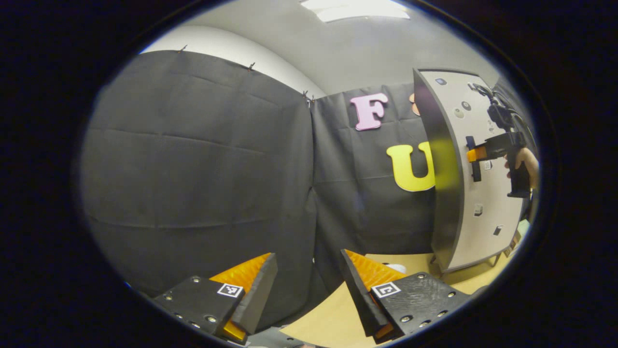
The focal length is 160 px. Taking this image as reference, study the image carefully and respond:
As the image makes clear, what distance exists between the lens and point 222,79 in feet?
1.954

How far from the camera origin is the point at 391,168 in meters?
0.885

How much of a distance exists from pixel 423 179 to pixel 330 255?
89.8 centimetres

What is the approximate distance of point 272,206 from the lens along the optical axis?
31.70 inches

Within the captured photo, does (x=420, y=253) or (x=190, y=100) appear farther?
(x=420, y=253)

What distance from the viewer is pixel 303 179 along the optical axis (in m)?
1.046

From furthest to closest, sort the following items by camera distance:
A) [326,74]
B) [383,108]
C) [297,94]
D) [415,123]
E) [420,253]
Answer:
[326,74]
[297,94]
[383,108]
[415,123]
[420,253]

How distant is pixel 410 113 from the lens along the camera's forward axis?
0.829m

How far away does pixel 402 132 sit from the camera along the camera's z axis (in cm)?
86.4

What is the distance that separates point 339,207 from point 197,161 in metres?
0.899

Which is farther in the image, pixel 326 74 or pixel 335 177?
pixel 326 74

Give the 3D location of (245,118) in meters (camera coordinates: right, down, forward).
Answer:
(-0.339, -0.352, 0.726)

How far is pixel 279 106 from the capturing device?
3.109 ft

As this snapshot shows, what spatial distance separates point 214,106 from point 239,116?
0.519ft

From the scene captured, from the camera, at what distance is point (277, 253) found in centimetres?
77.5

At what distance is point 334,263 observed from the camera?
1.019 metres

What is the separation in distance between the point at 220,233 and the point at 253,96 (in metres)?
0.856

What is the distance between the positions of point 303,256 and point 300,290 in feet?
1.069

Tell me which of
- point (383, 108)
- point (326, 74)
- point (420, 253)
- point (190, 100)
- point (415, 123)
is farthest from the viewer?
point (326, 74)

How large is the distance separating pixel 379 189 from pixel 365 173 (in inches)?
6.06

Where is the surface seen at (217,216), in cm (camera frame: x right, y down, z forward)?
(-38.9, 19.6, 56.0)

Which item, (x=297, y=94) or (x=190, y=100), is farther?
(x=297, y=94)

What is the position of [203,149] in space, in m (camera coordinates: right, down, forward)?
(-0.448, -0.133, 0.541)
